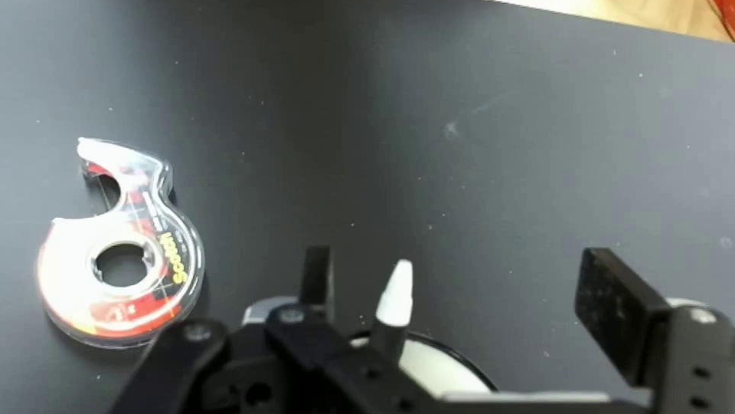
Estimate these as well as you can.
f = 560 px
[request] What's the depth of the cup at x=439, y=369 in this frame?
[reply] Estimated at 18.3 centimetres.
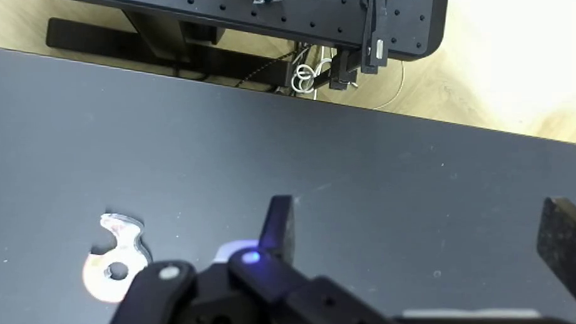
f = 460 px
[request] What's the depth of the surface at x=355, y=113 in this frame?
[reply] Estimated at 55.1 centimetres.
